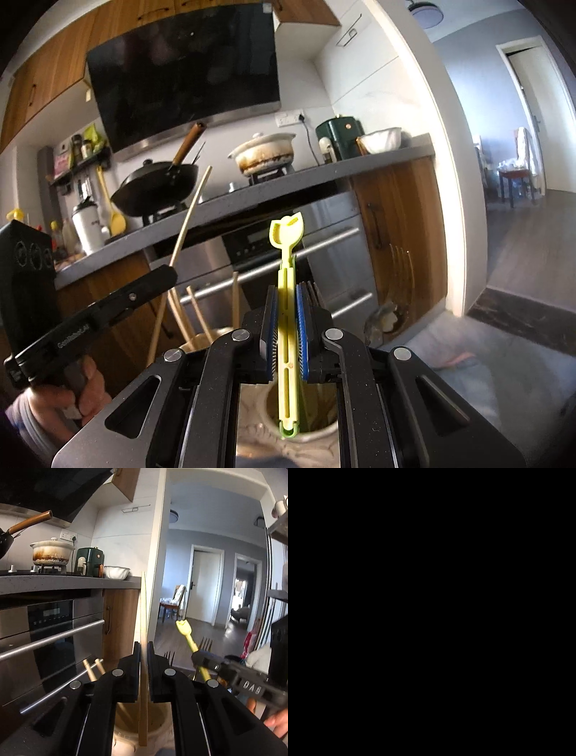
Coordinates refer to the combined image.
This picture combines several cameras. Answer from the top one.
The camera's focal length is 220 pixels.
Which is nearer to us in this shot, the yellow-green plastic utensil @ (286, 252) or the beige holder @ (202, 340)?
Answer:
the yellow-green plastic utensil
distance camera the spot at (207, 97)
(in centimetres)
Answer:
85.6 cm
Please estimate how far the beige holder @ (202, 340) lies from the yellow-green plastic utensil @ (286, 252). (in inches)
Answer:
5.4 in
